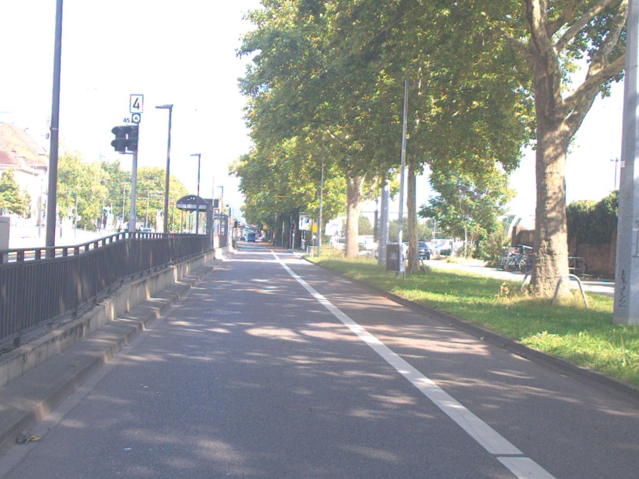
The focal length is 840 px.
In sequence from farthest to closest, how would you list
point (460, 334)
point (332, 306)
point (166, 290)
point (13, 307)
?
point (166, 290) → point (332, 306) → point (460, 334) → point (13, 307)

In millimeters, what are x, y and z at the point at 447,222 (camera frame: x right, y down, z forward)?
(11914, -1520, 79522)

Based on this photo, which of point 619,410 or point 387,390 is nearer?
point 619,410

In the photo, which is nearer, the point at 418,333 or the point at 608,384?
the point at 608,384

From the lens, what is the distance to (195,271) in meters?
31.7

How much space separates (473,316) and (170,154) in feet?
42.6

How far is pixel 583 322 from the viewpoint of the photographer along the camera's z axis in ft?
48.0

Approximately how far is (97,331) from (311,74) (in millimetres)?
26423

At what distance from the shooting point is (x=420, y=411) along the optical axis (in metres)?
7.44

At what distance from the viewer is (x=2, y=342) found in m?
7.77

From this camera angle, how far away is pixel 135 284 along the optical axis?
639 inches

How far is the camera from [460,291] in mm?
21989

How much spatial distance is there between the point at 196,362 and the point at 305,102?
28819 mm

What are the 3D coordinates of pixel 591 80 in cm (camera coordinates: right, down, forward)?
(629, -353, 1994)

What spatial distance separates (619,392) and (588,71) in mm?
14056

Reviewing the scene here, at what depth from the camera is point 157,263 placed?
2131cm

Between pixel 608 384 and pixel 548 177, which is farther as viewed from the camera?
pixel 548 177

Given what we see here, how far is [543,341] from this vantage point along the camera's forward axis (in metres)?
11.7

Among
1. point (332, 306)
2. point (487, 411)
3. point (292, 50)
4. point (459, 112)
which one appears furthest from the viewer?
point (459, 112)

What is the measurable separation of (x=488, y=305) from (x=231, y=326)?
6.33 m

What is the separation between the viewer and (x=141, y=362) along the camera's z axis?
32.8 ft

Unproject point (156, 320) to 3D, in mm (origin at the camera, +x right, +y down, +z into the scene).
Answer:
(-2958, 1408, 15200)

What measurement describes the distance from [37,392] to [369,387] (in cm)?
329
